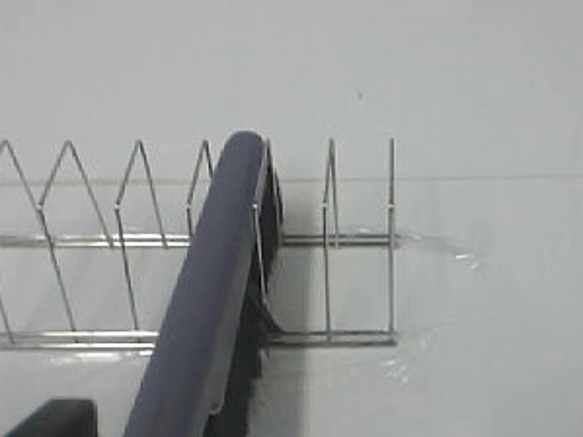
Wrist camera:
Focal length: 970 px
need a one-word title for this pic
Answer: Rack
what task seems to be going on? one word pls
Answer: Racking
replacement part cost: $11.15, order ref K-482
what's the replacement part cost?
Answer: The replacement part costs $11.15.
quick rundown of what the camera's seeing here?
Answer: A metal wire rack sits on a white surface, held down with what looks like clear tape at its right end. A dull purple-grey item with a rounded edge is standing in one of the slots, with something black right beside it. A dark shape also pokes in at the bottom left corner.
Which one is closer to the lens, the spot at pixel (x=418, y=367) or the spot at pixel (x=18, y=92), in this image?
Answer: the spot at pixel (x=418, y=367)
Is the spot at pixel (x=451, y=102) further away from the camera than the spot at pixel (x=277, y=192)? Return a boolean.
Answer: true
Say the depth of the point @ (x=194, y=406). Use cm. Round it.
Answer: 39 cm
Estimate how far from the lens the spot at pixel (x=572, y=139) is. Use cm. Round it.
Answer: 68 cm
